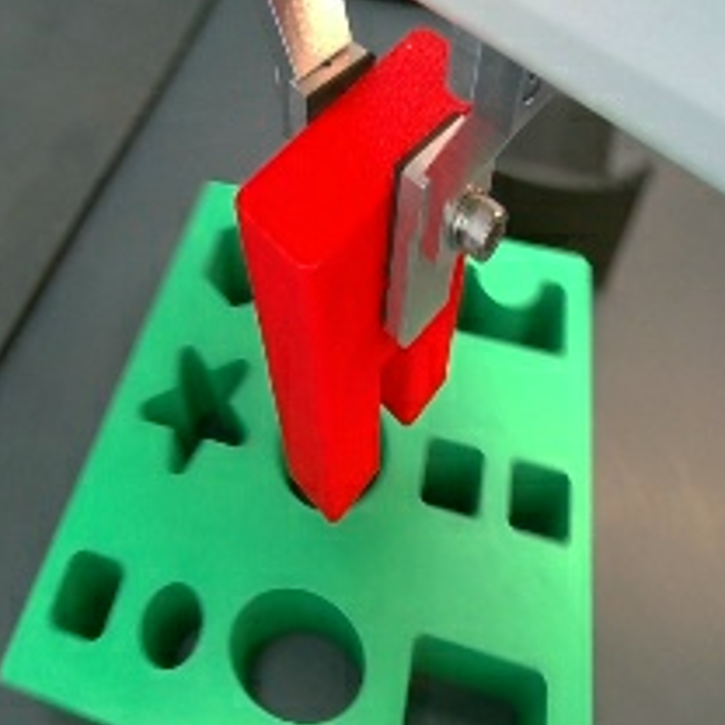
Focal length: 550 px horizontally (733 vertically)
Q: What's the camera's distance to the surface at column 486, row 406? Answer in a sentence.
A: From the lens, the surface at column 486, row 406 is about 26.6 centimetres away.
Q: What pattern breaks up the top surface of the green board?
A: Cut-out holes in various shapes
Q: what is distance between the green block @ column 263, row 573 and the surface at column 287, row 569
Answer in a sentence.
A: The straight-line distance between the green block @ column 263, row 573 and the surface at column 287, row 569 is 1.0 centimetres.
Q: What is the distance between the camera and the surface at column 287, row 569? Answer in a sentence.
A: Along the camera's viewing axis, the surface at column 287, row 569 is 22.9 centimetres out.
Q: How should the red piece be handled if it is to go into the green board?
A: Keep a firm hold on it and line it up with a hole of matching shape before lowering it.
Q: So how far away from us is the green block @ column 263, row 573 in this picture? Answer in a sentence.
A: In camera coordinates, the green block @ column 263, row 573 has a depth of 22.8 centimetres.
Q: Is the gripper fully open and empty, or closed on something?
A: The gripper is closed on a red piece.
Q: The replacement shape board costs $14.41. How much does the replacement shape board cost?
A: The replacement shape board costs $14.41.
